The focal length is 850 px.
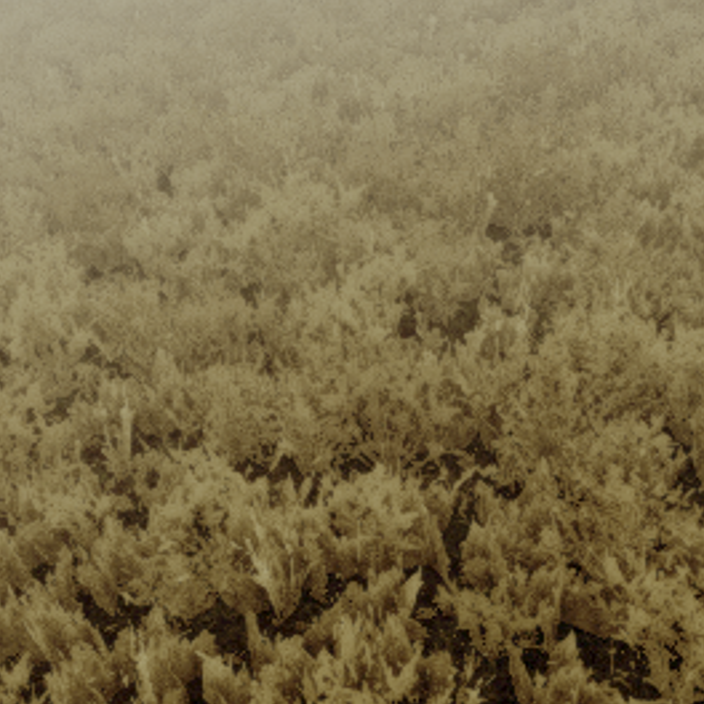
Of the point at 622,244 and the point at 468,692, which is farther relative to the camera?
the point at 622,244

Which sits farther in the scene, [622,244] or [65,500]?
[622,244]

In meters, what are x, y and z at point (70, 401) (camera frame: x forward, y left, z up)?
(4.96, 1.70, -0.29)

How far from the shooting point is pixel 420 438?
13.7 ft

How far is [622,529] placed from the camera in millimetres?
3410

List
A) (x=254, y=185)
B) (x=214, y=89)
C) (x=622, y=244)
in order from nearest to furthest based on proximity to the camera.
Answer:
(x=622, y=244)
(x=254, y=185)
(x=214, y=89)

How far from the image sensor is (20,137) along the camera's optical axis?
773 centimetres

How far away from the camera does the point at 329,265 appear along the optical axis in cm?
567

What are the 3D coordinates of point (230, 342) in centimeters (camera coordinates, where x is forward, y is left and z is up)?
(494, 73, 6)

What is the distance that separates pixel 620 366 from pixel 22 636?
10.0ft

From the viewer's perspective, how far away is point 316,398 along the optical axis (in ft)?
14.1

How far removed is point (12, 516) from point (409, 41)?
257 inches

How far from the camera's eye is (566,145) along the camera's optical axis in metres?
5.83

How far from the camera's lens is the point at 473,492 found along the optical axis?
4280 mm

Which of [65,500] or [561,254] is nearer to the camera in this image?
[65,500]

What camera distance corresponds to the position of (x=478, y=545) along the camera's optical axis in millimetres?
3838

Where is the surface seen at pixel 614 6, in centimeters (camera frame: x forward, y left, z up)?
(757, -220, 298)

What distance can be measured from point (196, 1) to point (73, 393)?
22.9ft

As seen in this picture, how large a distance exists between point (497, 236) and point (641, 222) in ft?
3.16

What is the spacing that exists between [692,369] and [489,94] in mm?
3409

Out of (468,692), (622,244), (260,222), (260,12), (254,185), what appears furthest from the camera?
(260,12)

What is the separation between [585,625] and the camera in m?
3.65

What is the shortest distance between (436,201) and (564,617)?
3.20m
